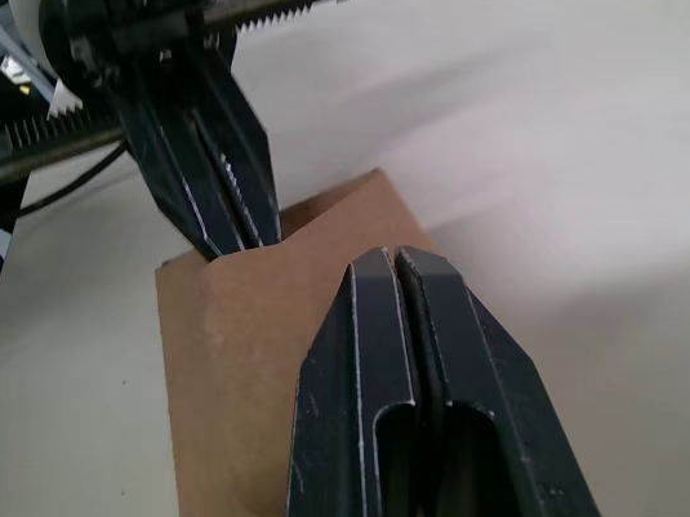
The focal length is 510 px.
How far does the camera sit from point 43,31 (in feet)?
0.44

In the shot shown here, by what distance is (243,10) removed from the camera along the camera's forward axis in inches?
5.44

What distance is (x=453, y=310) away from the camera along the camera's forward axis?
0.234 ft

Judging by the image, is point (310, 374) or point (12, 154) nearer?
point (310, 374)

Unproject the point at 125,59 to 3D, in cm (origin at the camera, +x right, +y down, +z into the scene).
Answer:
(-5.8, -5.3, 13.1)

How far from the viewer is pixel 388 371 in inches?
2.48

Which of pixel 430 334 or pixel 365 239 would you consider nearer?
pixel 430 334

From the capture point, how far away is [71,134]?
14.6 cm

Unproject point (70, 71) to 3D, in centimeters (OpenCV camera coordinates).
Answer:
(-8.0, -5.4, 14.4)

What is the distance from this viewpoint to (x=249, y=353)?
99 millimetres

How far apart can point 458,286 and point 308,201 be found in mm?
68

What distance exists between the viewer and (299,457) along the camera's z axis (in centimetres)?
5.8

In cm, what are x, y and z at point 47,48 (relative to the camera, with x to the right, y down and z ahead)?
(-8.4, -5.9, 13.9)

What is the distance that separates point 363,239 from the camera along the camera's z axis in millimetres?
119

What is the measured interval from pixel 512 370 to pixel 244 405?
0.05m

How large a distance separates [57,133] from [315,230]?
8.6 cm

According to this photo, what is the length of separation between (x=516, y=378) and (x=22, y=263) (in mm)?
263

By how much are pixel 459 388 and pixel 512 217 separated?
5.41 inches

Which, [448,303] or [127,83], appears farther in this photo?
[127,83]

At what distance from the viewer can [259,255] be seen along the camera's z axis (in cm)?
10.9

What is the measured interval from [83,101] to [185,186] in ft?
0.22
